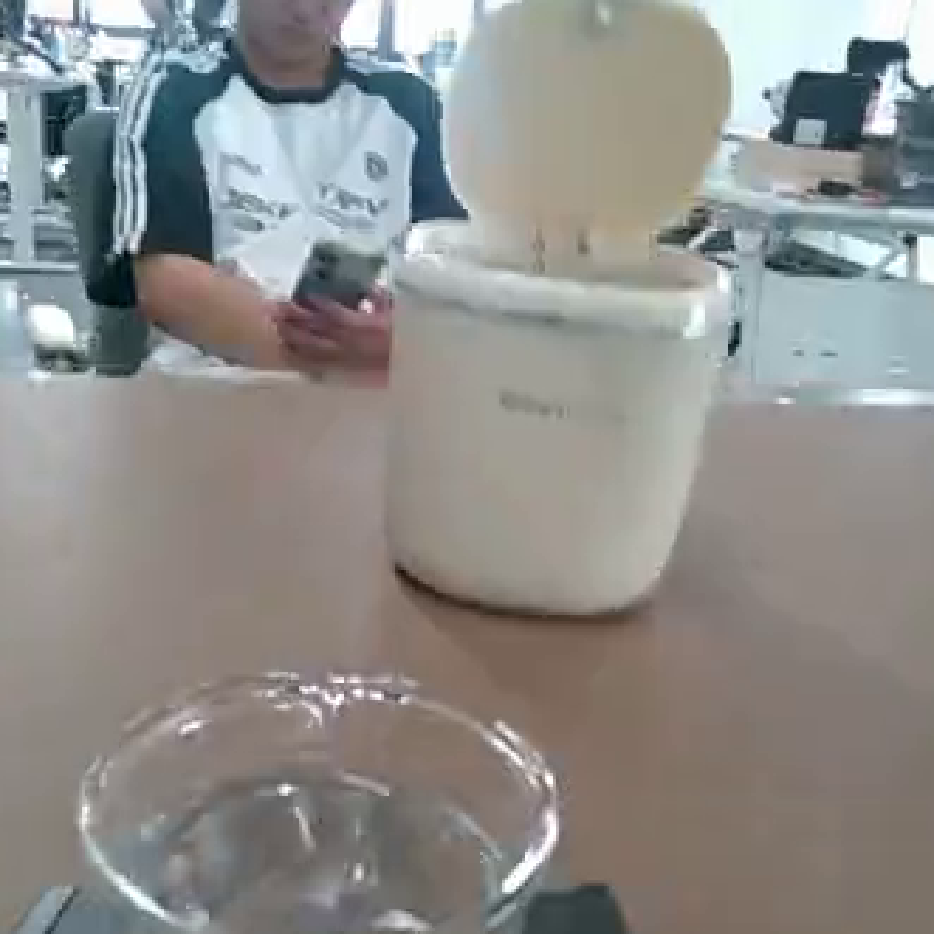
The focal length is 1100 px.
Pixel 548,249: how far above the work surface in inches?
5.1 inches
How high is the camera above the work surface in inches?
8.3 inches
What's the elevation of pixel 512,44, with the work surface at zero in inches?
8.2 inches
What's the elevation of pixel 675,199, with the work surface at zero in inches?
6.1 inches
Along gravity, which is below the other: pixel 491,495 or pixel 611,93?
pixel 491,495
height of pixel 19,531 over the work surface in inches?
0.0 inches
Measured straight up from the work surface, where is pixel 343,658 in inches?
0.0 inches
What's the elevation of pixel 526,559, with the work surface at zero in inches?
1.1 inches
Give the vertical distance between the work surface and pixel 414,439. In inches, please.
2.6 inches
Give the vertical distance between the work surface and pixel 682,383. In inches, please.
4.1 inches
